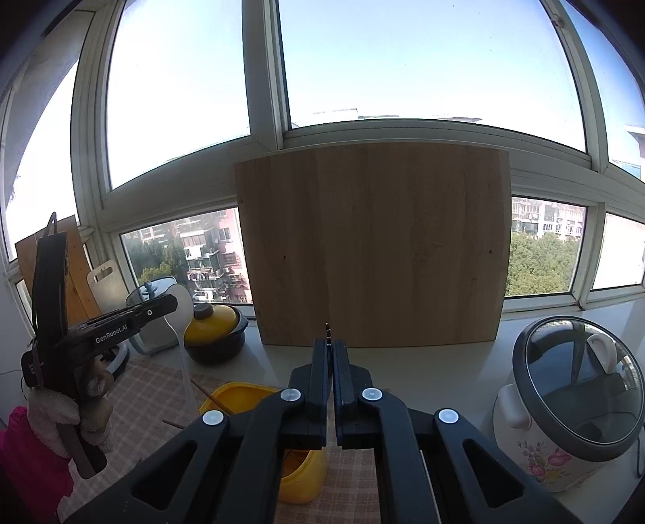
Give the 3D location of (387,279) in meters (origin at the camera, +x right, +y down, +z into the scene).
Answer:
(0.120, -0.002, 0.466)

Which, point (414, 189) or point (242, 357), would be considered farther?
point (242, 357)

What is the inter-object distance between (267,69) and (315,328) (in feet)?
1.89

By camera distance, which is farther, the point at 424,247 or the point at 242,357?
the point at 242,357

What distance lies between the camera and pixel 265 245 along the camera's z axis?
1.605 ft

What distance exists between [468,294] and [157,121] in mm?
899

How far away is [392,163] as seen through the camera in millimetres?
396

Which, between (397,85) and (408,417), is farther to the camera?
(397,85)

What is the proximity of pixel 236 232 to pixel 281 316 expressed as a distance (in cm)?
26.2

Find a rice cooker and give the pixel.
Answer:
(564, 403)

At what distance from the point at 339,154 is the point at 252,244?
0.813 feet

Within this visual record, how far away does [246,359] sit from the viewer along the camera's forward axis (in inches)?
20.62

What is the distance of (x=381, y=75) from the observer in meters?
0.40

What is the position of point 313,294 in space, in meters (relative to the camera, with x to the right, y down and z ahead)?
(-0.023, 0.028, 0.504)

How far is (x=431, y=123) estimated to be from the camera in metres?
0.41

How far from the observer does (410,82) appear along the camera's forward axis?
39.9cm

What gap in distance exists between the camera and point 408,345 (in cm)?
50.5

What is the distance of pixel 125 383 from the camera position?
0.43 meters
